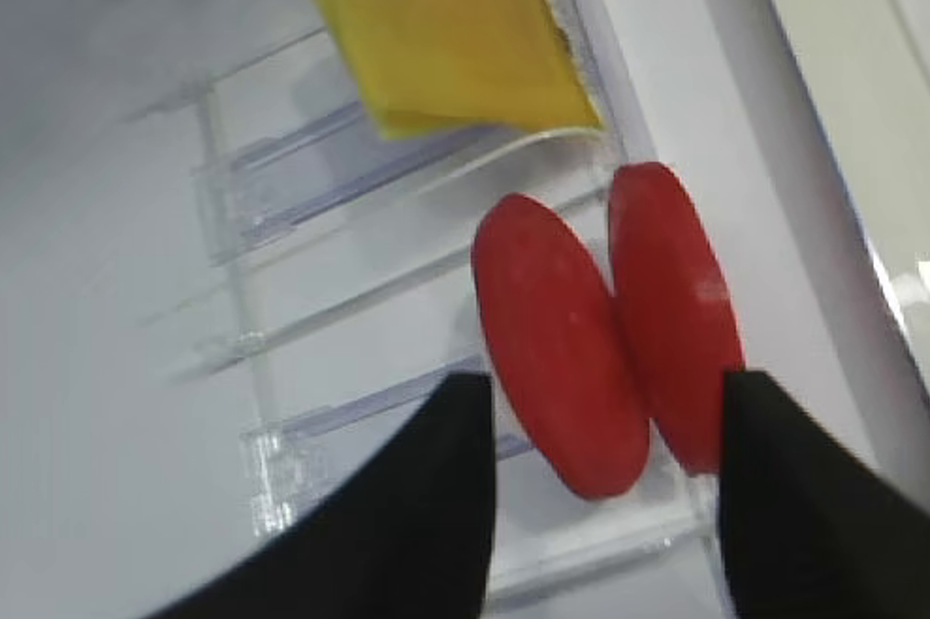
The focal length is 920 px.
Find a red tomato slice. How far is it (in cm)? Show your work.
Location: (546, 305)
Opposite edges: (509, 195), (604, 495)
Span in the image = √((604 − 509)² + (495 − 195)²) = 315 px
Actual span ≈ 8.4 cm
Distance = focal length × actual span / span in the image = 920 × 8.4 / 315 = 24.5 cm
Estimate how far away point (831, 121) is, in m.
0.280
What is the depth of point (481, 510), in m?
0.108
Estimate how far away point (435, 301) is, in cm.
33.0
